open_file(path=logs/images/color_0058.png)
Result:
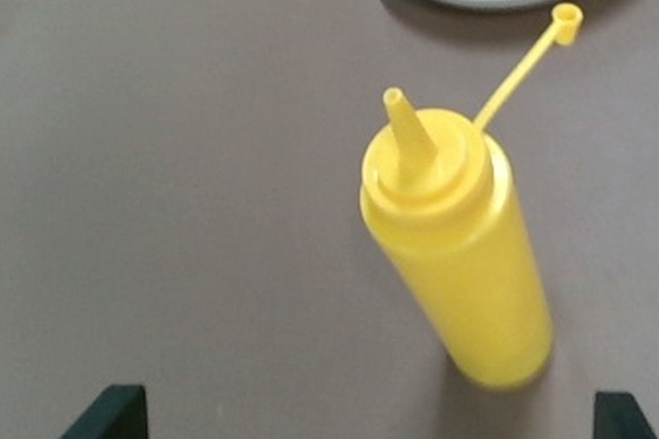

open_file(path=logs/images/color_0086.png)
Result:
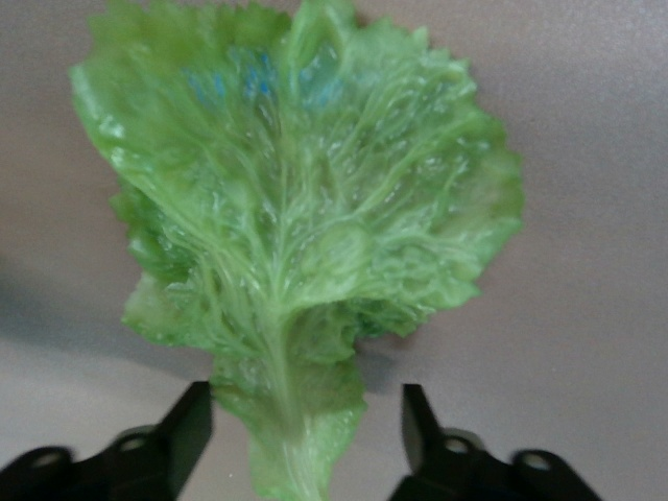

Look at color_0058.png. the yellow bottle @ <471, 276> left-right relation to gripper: Right.
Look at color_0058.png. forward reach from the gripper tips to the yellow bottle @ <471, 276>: 2.9 in.
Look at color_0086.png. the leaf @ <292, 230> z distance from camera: 4.2 in.
